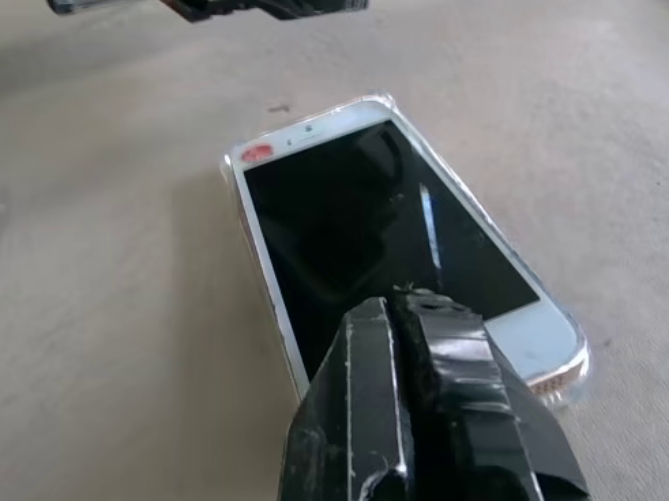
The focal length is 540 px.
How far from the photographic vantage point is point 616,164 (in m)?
0.17

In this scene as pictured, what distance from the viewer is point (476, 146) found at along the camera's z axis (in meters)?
0.19

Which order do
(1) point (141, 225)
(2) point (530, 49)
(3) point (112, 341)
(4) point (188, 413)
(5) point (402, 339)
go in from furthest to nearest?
(2) point (530, 49) > (1) point (141, 225) > (3) point (112, 341) > (4) point (188, 413) > (5) point (402, 339)

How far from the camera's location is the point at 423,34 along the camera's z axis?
0.25 metres

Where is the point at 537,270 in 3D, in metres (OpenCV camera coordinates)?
(0.055, 0.005, 0.145)

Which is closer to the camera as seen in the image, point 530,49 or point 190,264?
point 190,264

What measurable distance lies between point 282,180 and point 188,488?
93 millimetres

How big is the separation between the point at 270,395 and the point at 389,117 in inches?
4.01

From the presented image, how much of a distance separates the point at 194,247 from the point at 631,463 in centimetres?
13.5

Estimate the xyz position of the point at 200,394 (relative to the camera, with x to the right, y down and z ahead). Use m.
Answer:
(-0.034, 0.037, 0.138)

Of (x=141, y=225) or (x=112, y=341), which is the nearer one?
(x=112, y=341)

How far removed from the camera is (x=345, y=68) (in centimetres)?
23.8

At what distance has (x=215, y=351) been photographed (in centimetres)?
14.6

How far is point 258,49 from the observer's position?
26.4 cm

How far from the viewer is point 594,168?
0.17m

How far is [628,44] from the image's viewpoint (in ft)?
0.70

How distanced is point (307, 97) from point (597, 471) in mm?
176

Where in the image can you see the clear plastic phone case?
(230, 165)
